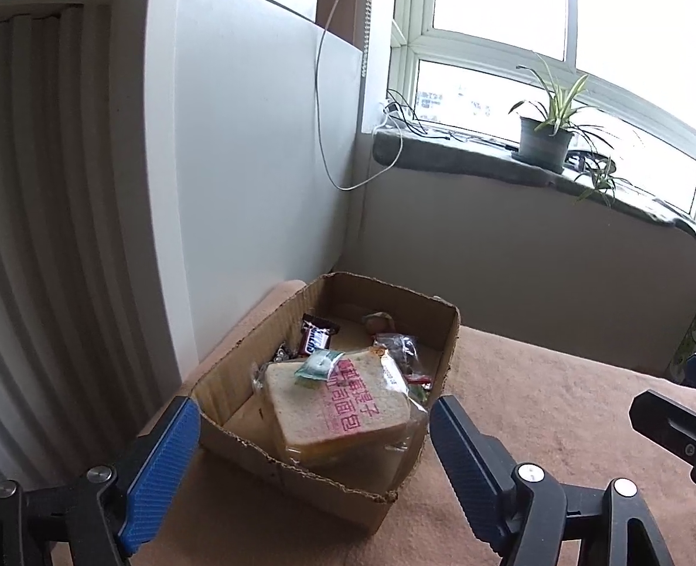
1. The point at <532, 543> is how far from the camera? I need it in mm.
It's roughly 48 millimetres from the lens.
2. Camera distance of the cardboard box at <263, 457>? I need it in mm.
The cardboard box at <263, 457> sits about 203 millimetres away.
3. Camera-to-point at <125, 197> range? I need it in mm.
236 millimetres or so.
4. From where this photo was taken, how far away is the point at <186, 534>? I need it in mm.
190 millimetres, roughly.
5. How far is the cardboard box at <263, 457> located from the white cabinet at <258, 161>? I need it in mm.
It's about 327 millimetres.
